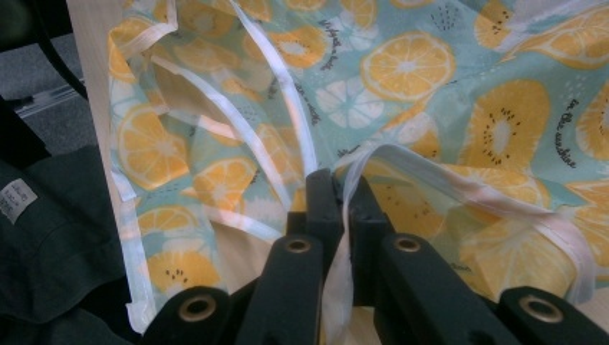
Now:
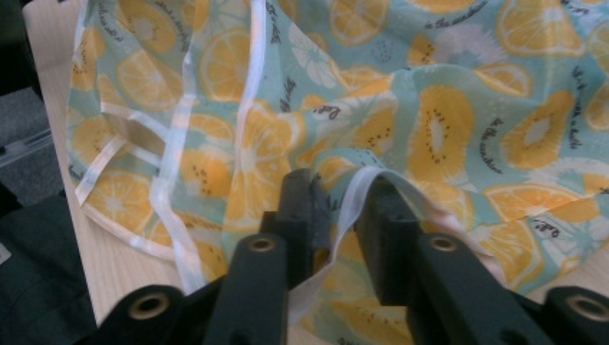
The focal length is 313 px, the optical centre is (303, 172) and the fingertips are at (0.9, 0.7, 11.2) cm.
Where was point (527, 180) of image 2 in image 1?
[604, 177]
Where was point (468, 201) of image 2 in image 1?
[541, 186]
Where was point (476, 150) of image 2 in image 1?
[550, 141]
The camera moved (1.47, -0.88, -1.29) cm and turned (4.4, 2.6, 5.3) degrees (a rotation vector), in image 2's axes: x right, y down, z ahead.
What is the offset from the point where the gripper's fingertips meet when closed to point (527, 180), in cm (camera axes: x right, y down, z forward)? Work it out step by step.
Same point in image 1: (604, 177)
Lens distortion: small
Corrected for the turn = (604, 177) rotated by (-4.4, -2.6, -5.3) degrees = (578, 174)
Shift in x = 578 - 527 = 51 px
Pixels from centre = 578 - 303 = 275 px
Depth = (focal length * move right - pixels from centre * move ahead) / shift = (313 * 1.47 - 275 * (-1.29)) / 51 = (460.11 - (-354.75)) / 51 = 814.86 / 51 = 16.0 cm
Right of the camera = (x - centre x) * depth / focal length = (527 - 303) * 16.0 / 313 = 11.5 cm
Down from the camera = (y - centre y) * depth / focal length = (180 - 172) * 16.0 / 313 = 0.4 cm
Offset = (right, down, depth) - fingertips = (11.5, 0.4, 16.0) - (0.9, 0.7, 11.2) = (10.6, -0.3, 4.8) cm
Would the fingertips close on that exact spot? no
